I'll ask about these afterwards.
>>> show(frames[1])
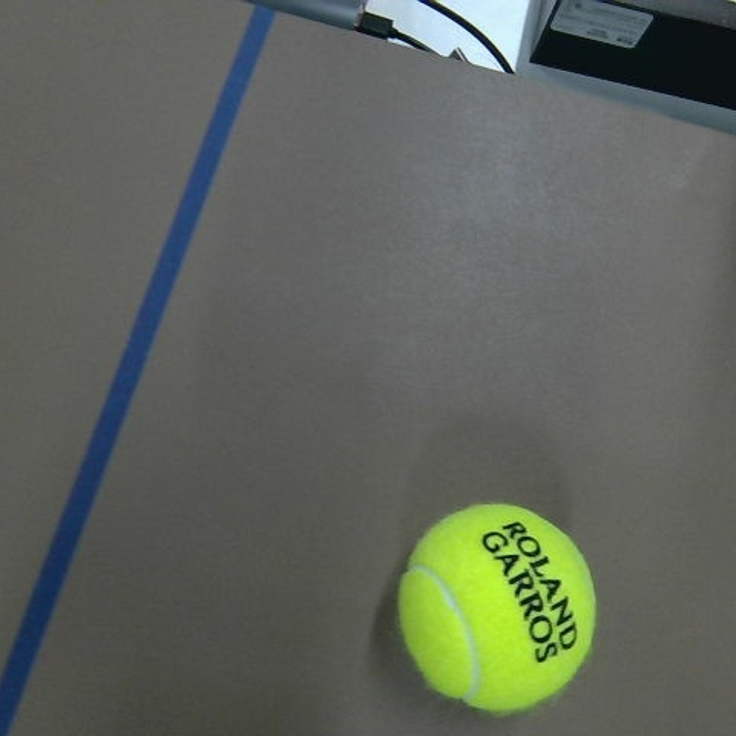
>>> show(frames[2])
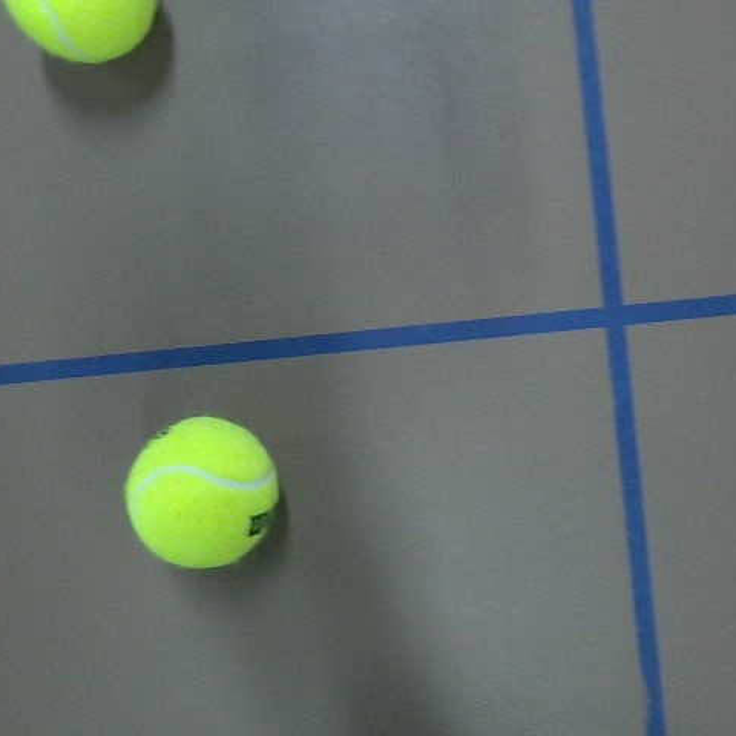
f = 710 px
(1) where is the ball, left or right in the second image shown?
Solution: left
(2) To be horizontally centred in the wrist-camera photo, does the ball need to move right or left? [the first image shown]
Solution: left
